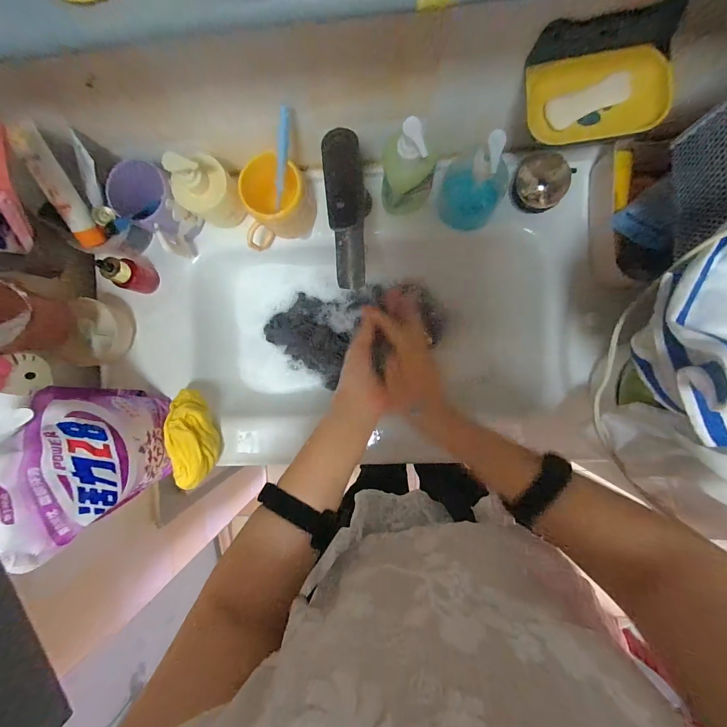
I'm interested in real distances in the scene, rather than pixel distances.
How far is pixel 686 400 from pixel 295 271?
1.853 ft

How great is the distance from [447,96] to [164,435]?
23.92 inches

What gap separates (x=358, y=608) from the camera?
0.24 m

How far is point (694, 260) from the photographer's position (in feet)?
0.86

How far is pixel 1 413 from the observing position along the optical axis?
0.37m

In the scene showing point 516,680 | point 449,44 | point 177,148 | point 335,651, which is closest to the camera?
point 516,680

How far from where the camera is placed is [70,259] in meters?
0.57

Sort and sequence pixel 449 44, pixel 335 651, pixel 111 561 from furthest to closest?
pixel 111 561 → pixel 449 44 → pixel 335 651

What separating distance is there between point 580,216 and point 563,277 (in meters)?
0.10

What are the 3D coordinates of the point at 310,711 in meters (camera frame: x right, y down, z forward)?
(-0.028, 0.183, 0.179)

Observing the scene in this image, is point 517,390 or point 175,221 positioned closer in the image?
point 175,221

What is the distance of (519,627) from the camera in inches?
8.23

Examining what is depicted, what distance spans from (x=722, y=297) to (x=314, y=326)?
1.744 ft

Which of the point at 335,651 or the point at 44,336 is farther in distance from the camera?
the point at 44,336

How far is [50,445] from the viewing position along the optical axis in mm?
402

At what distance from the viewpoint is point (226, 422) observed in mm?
580

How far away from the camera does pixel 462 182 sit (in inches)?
19.34

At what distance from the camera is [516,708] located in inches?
6.69

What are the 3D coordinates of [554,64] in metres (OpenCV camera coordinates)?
(0.201, -0.315, 0.359)

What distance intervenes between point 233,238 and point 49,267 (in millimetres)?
284

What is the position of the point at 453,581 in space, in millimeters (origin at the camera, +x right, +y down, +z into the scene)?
(66, 160, 250)

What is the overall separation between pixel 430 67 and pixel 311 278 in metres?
0.35

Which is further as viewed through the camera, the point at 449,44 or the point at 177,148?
the point at 177,148
